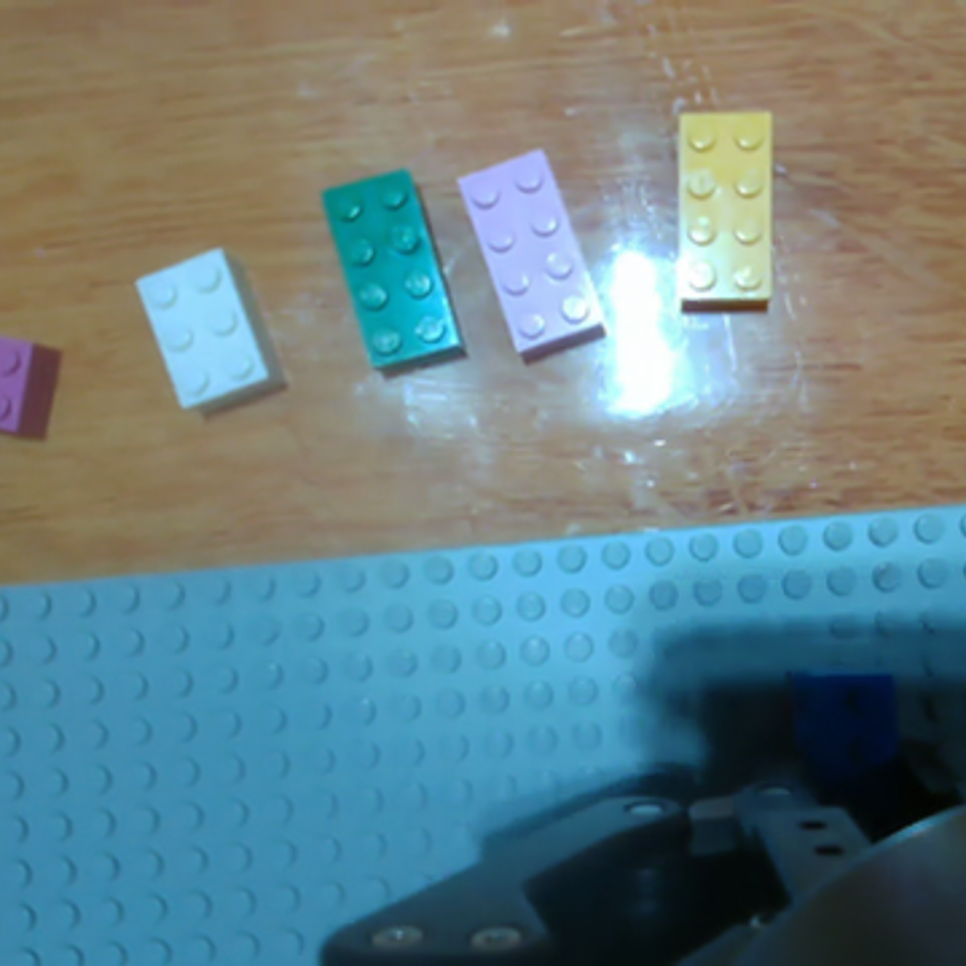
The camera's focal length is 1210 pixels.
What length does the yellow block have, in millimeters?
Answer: At full length, the yellow block measures close to 32 millimetres.
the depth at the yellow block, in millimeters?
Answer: From the lens, the yellow block is about 203 millimetres away.
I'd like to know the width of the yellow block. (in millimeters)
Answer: The yellow block is approximately 15 millimetres in width.
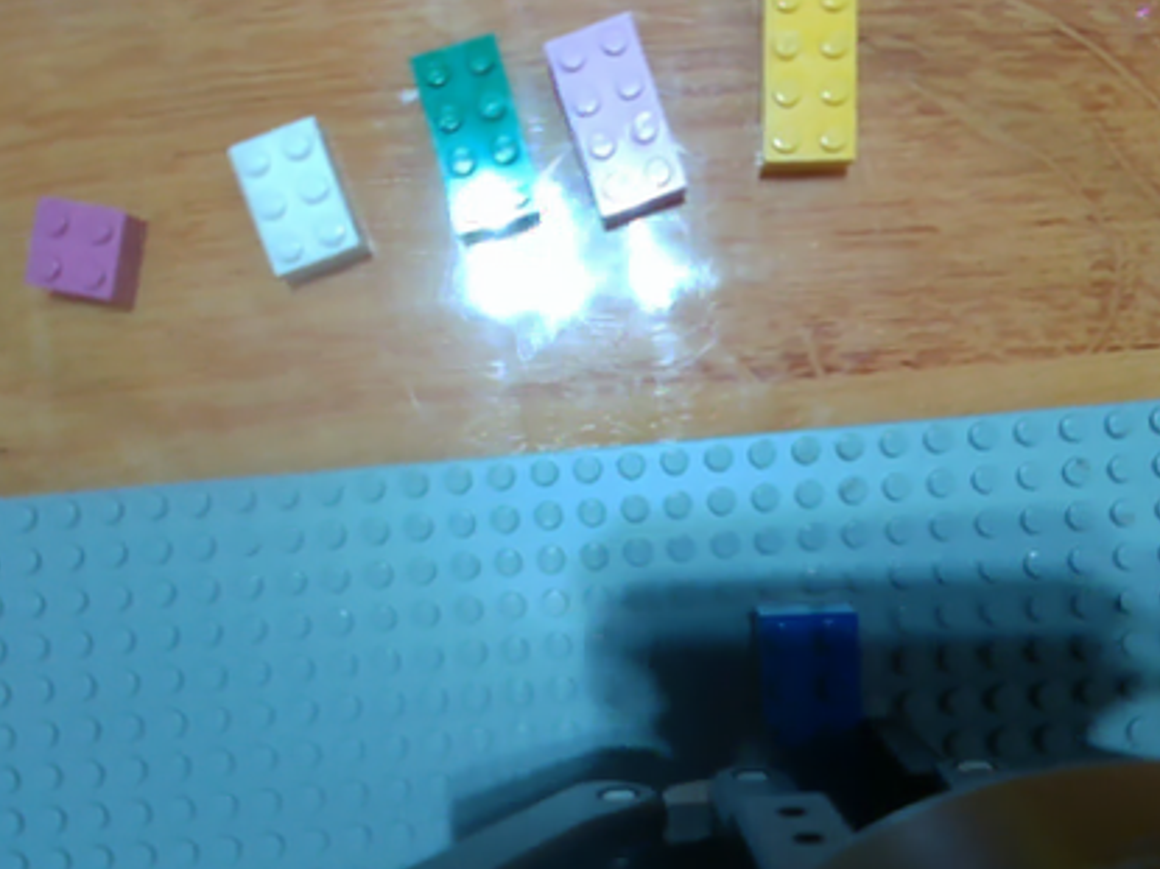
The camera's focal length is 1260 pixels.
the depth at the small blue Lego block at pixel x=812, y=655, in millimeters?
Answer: From the lens, the small blue Lego block at pixel x=812, y=655 is about 224 millimetres away.
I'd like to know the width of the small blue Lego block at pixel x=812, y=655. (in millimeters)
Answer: The small blue Lego block at pixel x=812, y=655 is approximately 17 millimetres in width.
